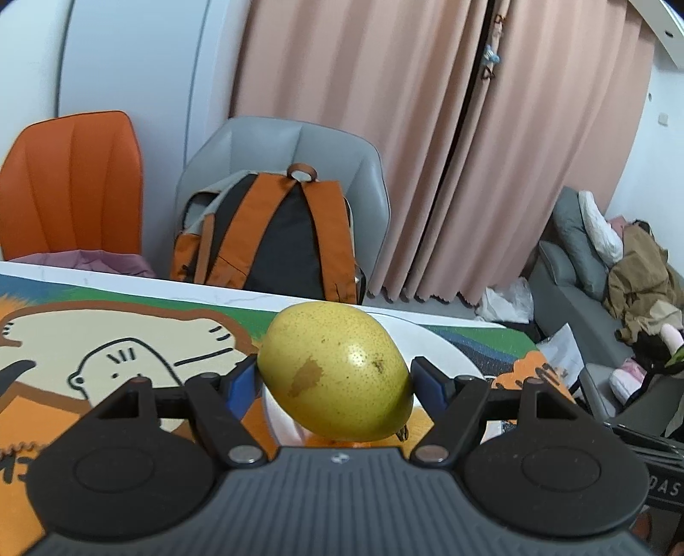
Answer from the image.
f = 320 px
(1) Planning a pinch grasp: is the large yellow-green pomelo at x=328, y=363 narrower than the 3 cm finger gap? Write 1 for yes and 0 for no.
Solution: 0
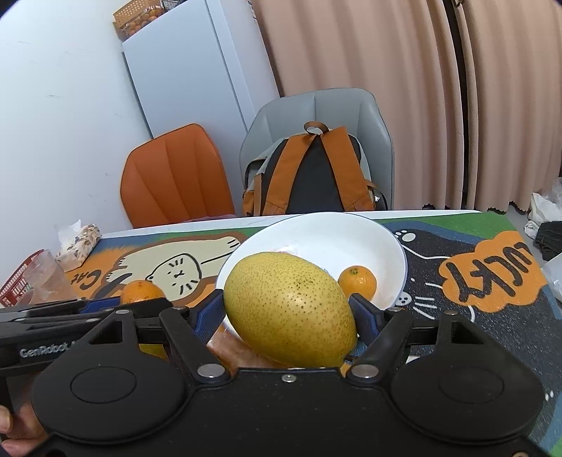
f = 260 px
(2) Planning a pinch grasp: is the oval yellow fruit at x=285, y=307 narrower than the 2 cm finger gap? Write 1 for yes and 0 for no.
Solution: 0
